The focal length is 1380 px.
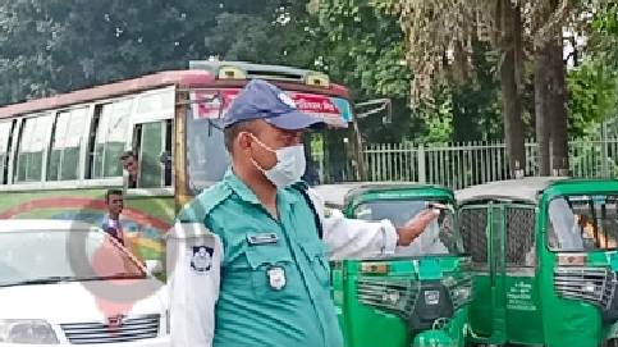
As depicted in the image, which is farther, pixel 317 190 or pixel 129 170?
pixel 129 170

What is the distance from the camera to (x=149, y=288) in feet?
35.9

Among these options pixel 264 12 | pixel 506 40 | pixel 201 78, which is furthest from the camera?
pixel 264 12

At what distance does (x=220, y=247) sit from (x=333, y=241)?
0.62 meters

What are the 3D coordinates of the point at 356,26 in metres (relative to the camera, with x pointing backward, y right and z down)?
(-29.02, 1.00, -3.10)

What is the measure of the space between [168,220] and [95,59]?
63.9 ft

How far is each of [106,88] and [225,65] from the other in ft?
8.16

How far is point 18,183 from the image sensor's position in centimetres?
2067

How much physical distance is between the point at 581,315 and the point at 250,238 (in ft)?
25.9

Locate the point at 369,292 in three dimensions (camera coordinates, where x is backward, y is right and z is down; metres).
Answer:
(-11.09, 0.49, 0.96)

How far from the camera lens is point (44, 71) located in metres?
35.1

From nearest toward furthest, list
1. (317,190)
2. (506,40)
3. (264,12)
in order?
(317,190)
(506,40)
(264,12)

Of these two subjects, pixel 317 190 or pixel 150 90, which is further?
pixel 150 90

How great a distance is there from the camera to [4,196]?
21114 mm

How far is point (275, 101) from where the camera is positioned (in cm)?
425

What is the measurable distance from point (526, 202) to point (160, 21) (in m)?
23.1

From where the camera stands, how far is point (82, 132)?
18.5 m

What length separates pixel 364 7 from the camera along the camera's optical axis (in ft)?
89.7

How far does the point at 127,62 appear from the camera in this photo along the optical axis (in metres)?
34.1

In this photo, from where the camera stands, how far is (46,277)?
11066 millimetres

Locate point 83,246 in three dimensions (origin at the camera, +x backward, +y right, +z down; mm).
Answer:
(-11597, -1890, 613)

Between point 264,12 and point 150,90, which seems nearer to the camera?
point 150,90

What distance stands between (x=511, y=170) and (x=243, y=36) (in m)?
12.3
